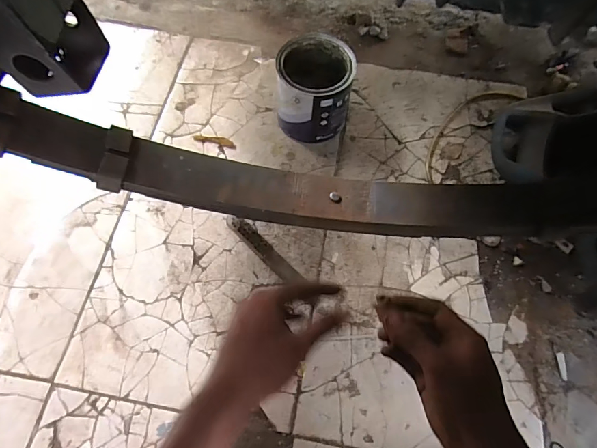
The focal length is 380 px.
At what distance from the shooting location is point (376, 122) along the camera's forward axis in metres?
0.843

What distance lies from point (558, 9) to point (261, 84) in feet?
2.380

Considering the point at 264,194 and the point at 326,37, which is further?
the point at 326,37

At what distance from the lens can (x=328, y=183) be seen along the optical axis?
0.507m

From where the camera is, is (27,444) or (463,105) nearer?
(27,444)

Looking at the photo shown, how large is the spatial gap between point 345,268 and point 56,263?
534mm

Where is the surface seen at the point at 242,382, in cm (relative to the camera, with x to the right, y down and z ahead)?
(-4.3, 12.1, 29.3)

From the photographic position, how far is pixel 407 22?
947 mm

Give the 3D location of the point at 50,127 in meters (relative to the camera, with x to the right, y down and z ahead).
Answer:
(-0.265, -0.103, 0.409)

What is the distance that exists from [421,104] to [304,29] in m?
0.352

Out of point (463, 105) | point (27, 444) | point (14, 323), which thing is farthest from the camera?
point (463, 105)

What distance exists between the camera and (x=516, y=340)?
0.682 m

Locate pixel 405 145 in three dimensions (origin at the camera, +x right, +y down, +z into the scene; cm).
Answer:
(23.0, -16.8, 82.2)

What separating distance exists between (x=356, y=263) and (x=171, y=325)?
0.354 metres

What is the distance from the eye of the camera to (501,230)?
48.4cm

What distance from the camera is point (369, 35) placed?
3.067ft

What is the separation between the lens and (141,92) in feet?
2.813

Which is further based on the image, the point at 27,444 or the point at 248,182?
the point at 27,444

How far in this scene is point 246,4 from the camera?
963mm

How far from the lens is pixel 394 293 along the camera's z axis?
0.705m

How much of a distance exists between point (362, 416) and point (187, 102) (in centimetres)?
72.2

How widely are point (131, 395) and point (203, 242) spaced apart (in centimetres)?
28.2

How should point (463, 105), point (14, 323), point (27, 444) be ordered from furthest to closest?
point (463, 105) > point (14, 323) > point (27, 444)
